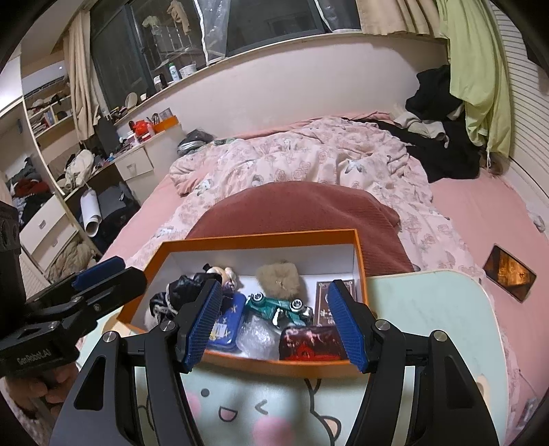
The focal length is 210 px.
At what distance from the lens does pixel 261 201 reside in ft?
0.964

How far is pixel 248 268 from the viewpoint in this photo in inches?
9.68

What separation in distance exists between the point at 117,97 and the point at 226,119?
1222 millimetres

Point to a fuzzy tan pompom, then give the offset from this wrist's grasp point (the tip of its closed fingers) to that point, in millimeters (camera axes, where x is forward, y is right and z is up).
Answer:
[279, 276], offset (82, 4, -10)

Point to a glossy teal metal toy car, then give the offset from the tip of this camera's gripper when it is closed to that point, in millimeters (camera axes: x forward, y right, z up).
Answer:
(274, 305), offset (58, -1, -34)

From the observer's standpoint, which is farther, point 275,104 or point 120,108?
point 120,108

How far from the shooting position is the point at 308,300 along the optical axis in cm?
20.8

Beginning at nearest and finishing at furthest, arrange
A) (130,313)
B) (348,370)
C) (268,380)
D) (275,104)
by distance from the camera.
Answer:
1. (348,370)
2. (268,380)
3. (130,313)
4. (275,104)

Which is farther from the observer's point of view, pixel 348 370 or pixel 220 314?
pixel 220 314

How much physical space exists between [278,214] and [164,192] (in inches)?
38.25

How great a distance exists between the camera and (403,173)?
0.584 meters

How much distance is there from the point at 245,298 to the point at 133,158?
4.351ft

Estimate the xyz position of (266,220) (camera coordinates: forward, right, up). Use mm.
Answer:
(267, -10, 12)

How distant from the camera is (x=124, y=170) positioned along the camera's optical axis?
1.137 meters

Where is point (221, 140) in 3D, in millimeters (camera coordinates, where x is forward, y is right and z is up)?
(1279, -352, 597)

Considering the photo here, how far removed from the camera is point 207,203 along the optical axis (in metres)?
0.663

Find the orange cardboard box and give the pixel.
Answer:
(357,255)

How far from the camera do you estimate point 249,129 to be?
124.1 centimetres

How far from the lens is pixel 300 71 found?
3.029 ft

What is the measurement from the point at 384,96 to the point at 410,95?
0.168 meters
